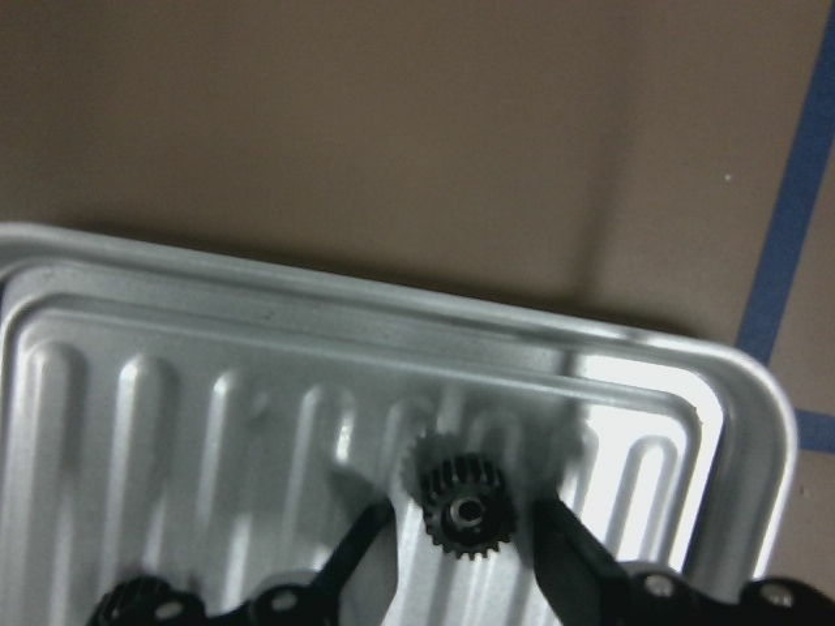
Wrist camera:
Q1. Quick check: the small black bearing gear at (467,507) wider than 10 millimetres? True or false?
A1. true

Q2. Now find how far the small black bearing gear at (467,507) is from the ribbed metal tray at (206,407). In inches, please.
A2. approximately 2.5 inches

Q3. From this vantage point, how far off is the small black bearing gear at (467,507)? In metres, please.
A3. approximately 0.140 metres

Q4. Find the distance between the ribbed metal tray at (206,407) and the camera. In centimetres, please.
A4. approximately 13.8 centimetres

